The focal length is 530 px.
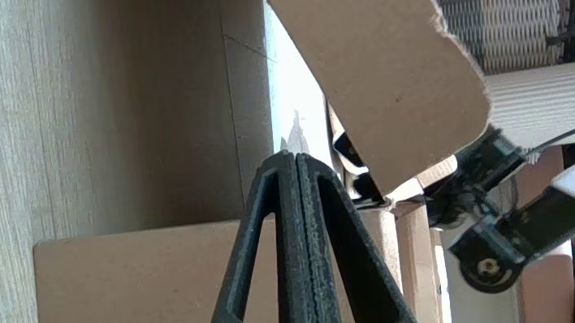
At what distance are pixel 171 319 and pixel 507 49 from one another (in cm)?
118.4

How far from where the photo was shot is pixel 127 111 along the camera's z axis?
0.896 ft

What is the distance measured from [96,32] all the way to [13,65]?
0.06m

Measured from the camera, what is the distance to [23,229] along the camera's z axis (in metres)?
0.19

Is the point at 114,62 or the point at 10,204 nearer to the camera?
the point at 10,204

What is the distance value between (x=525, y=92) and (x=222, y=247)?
3.590 feet

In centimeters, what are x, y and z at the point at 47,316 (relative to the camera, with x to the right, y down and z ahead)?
(-9.1, 5.9, 19.1)

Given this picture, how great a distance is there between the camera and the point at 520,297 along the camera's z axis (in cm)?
144.1

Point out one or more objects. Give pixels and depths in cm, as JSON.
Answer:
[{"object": "wicker basket", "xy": [508, 1], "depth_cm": 115.5}]

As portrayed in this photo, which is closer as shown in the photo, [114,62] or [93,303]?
[93,303]

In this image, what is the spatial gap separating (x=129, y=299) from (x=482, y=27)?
1.19 m

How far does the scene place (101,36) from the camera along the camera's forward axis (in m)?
0.26

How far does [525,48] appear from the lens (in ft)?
3.89

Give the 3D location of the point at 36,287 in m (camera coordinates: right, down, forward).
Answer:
(-0.096, 0.048, 0.194)

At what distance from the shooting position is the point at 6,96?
191 millimetres

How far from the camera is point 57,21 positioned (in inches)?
8.82

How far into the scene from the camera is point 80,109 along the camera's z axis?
9.23 inches
